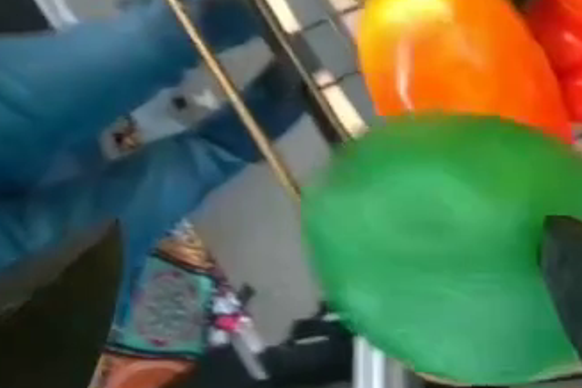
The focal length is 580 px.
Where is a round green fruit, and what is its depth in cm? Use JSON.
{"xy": [451, 244], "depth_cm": 11.9}
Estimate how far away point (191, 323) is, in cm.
207.0
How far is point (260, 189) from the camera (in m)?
1.795
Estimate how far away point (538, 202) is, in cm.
11.6
